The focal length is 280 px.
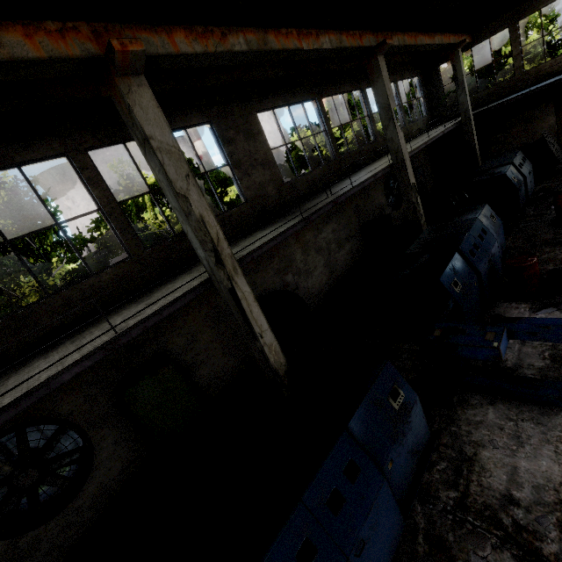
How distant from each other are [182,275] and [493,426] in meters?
7.25

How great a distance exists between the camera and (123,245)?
701 centimetres

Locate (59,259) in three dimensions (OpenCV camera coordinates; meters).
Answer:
(-8.10, -0.79, 10.27)

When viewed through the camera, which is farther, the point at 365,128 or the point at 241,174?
the point at 365,128

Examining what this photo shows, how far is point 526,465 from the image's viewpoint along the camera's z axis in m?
4.23

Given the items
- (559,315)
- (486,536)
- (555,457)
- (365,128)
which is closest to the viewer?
(486,536)

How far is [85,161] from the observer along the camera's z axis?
21.3ft

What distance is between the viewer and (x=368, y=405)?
433cm

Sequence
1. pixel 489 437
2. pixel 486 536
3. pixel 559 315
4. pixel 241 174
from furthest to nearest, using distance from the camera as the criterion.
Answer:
pixel 241 174, pixel 559 315, pixel 489 437, pixel 486 536

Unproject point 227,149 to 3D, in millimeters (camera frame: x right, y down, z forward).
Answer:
(-1702, -4205, 9000)

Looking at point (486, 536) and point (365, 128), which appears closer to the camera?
point (486, 536)

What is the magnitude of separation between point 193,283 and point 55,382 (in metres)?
2.67

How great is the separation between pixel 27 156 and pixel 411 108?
4542 centimetres

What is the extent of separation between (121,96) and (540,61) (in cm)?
4506

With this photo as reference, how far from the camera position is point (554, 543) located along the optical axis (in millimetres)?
3453

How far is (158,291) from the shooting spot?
6559 millimetres

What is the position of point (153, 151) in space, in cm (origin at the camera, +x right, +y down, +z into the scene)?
(-211, -214, 464)

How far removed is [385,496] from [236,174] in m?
8.85

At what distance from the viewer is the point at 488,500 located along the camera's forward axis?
13.3ft

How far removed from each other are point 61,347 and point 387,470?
621 centimetres

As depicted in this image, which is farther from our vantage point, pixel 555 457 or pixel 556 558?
pixel 555 457

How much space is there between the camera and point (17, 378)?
4750 millimetres

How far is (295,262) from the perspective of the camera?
35.5ft
